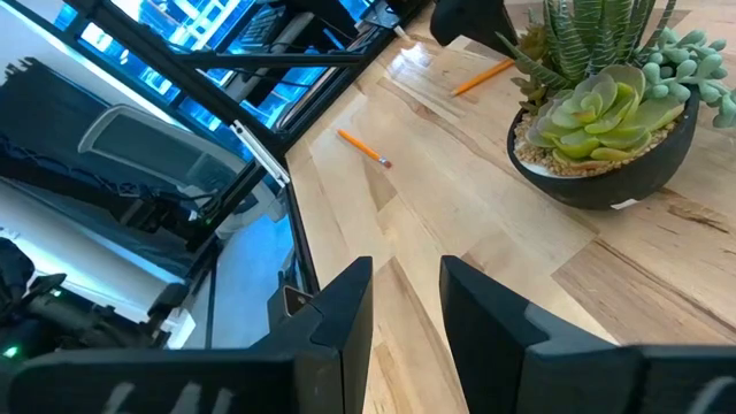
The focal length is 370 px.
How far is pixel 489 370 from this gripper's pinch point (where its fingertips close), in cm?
4.1

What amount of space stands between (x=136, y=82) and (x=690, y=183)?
167.68 inches

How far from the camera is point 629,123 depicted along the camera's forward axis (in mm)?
191

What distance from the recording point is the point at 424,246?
340 mm

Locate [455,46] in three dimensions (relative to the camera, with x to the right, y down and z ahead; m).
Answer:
(0.111, -0.220, 0.507)

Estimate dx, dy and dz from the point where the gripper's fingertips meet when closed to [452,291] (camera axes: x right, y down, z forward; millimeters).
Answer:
(9, 2, -17)

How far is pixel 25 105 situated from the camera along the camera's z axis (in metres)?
2.748

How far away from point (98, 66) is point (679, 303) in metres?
4.362

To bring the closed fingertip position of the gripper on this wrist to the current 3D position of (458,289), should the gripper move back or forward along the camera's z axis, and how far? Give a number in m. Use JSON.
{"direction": "back", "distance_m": 0.022}

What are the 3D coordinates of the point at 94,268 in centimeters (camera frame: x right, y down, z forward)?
(-205.1, 44.4, 270.1)

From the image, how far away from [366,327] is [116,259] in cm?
348.3

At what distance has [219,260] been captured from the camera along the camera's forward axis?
305.2 cm

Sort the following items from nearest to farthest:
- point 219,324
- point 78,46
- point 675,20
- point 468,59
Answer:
point 675,20 < point 468,59 < point 219,324 < point 78,46

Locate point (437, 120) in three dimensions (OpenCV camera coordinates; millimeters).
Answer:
(74, -103, 439)

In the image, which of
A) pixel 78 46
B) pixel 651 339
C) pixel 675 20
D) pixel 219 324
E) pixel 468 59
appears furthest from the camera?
pixel 78 46

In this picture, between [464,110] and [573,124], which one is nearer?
[573,124]

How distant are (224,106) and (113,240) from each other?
2.926 meters

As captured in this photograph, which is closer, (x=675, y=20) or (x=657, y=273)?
(x=657, y=273)

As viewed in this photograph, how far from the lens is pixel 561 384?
5.0cm

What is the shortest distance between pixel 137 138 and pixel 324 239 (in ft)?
4.395

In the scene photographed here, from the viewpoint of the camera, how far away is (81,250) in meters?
2.703

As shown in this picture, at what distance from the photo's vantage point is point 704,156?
22.4 cm

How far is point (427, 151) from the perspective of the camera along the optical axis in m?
0.418

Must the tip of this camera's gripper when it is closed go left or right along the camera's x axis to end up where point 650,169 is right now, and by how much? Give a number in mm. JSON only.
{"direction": "right", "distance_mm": 135}

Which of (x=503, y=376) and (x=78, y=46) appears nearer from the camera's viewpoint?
(x=503, y=376)

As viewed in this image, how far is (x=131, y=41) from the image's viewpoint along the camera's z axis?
0.565 meters
